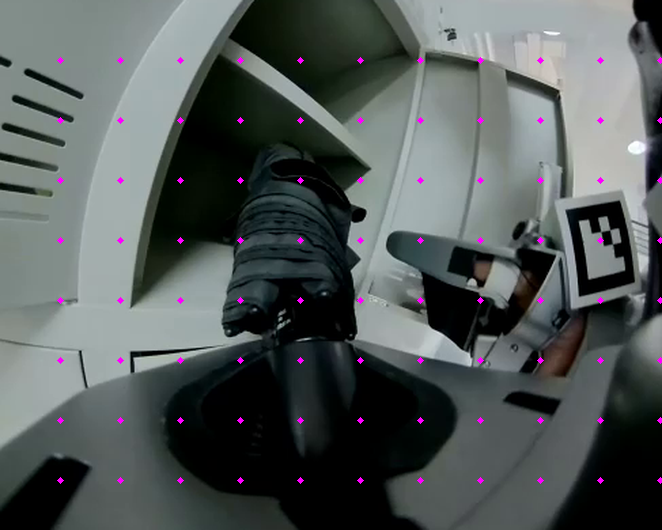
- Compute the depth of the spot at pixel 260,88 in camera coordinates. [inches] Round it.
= 6
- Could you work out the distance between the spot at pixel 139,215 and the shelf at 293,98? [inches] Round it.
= 7
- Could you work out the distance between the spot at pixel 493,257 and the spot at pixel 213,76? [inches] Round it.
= 11
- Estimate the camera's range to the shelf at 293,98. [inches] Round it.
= 6
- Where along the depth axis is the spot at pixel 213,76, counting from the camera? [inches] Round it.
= 5
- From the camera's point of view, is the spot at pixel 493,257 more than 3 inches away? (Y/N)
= Y
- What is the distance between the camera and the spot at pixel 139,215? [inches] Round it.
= 3
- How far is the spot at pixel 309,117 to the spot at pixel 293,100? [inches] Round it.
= 1
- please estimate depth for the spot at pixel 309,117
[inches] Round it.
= 7
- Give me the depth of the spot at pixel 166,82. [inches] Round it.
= 2
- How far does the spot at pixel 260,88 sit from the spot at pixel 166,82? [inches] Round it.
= 5
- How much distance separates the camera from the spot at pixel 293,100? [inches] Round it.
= 6
